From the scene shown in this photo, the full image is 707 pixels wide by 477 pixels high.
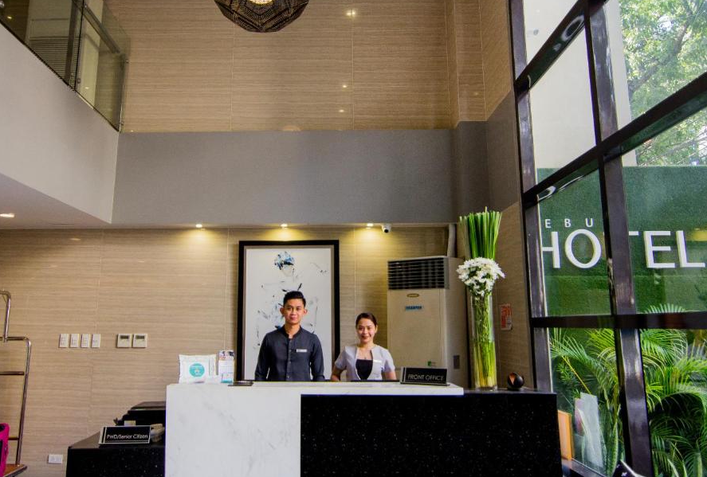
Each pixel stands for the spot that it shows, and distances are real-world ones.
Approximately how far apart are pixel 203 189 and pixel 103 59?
1.54 m

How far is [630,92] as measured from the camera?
8.60 feet

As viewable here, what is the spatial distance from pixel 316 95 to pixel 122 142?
205 centimetres

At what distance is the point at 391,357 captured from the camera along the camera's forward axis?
4185 mm

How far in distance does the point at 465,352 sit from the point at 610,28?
273 cm

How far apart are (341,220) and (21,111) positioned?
8.72 ft

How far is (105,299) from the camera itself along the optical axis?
4.85 metres

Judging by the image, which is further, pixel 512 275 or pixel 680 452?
pixel 512 275

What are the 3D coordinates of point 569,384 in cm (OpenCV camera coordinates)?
(146, 99, 321)

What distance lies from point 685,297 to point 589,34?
5.57ft

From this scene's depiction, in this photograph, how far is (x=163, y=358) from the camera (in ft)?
15.5

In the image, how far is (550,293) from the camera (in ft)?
11.4

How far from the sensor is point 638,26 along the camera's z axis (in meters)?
2.60

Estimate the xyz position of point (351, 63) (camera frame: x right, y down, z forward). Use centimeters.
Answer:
(-2, -194, 536)

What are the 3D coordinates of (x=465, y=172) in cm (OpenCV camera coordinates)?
(106, -62, 455)

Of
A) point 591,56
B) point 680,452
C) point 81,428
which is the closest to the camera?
point 680,452

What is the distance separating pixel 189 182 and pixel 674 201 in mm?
4021

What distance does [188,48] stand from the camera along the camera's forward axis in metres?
5.36

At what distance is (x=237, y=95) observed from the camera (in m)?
5.25

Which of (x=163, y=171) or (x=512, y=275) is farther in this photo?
(x=163, y=171)

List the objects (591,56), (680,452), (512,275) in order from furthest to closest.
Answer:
(512,275)
(591,56)
(680,452)

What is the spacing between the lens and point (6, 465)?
432 cm
